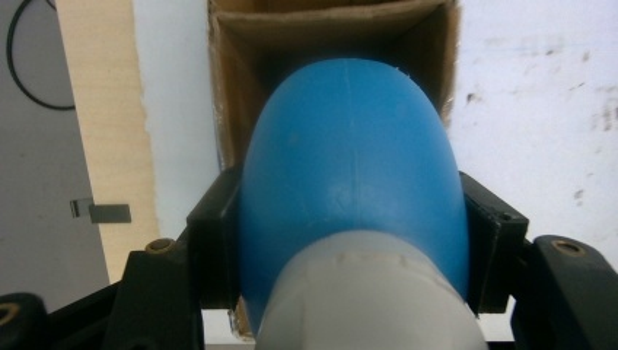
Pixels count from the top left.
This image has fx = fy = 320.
the spot at <481, 15> vs the spot at <222, 286> farther:
spot at <481, 15>
the spot at <117, 206> vs the spot at <461, 72> farther:
spot at <117, 206>
the spot at <121, 133> vs the spot at <128, 274> farther:
spot at <121, 133>
distance between the spot at <158, 180> and the spot at <481, 15> (cm):
34.5
distance from camera to the spot at <158, 180> (cm):
33.1
range the spot at <121, 133> to the spot at <128, 274> (cm):
31.1
3D dist the spot at <117, 206> to the spot at <461, 72> (cm):
37.2
